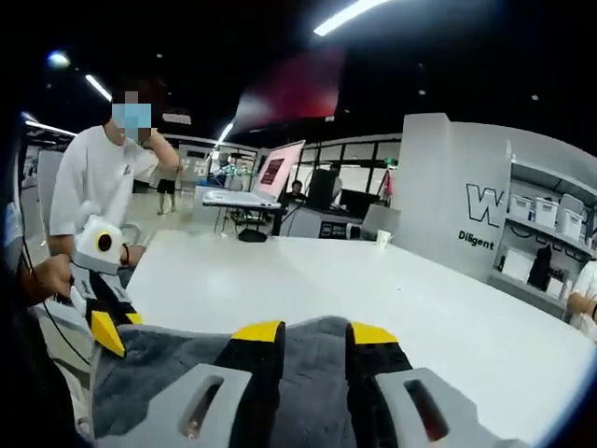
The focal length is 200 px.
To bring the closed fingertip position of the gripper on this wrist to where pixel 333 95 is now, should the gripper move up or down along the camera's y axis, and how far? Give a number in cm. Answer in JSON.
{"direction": "up", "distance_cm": 48.3}

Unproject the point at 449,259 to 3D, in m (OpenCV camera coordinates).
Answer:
(1.894, 0.357, 2.146)

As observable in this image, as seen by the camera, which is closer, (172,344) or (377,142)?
(172,344)

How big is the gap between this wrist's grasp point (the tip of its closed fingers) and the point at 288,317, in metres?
0.185

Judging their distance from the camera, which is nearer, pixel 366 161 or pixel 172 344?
pixel 172 344

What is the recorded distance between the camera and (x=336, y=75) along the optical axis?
19.17 inches

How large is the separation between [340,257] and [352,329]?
0.598 metres

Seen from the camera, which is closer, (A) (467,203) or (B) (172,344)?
(B) (172,344)

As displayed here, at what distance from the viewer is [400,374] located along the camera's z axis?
52 millimetres

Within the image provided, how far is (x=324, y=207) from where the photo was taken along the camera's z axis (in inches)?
114.90

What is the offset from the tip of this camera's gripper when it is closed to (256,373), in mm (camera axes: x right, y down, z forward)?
(-30, -4, -71)

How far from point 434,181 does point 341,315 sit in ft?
8.605

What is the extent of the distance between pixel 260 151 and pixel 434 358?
19.068 feet

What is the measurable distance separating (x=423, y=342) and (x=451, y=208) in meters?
2.603

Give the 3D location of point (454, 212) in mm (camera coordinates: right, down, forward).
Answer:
(1958, -270, 2098)

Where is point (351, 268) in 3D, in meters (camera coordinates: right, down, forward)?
(0.131, 0.110, 0.588)

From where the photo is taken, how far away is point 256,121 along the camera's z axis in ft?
2.363

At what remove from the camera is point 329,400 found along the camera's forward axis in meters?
0.140

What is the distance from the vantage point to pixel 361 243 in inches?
39.83

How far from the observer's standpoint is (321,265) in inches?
22.12

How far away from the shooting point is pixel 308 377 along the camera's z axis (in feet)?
0.549

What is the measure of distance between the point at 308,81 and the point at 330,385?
80.1cm

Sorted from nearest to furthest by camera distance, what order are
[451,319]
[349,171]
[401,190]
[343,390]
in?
[343,390] → [451,319] → [401,190] → [349,171]

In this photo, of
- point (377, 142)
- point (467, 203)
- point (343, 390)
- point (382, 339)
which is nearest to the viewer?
point (382, 339)

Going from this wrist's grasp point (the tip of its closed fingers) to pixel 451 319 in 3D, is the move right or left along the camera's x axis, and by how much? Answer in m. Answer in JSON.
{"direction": "right", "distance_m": 0.318}

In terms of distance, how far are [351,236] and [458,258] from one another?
1.529 meters

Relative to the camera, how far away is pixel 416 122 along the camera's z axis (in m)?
2.313
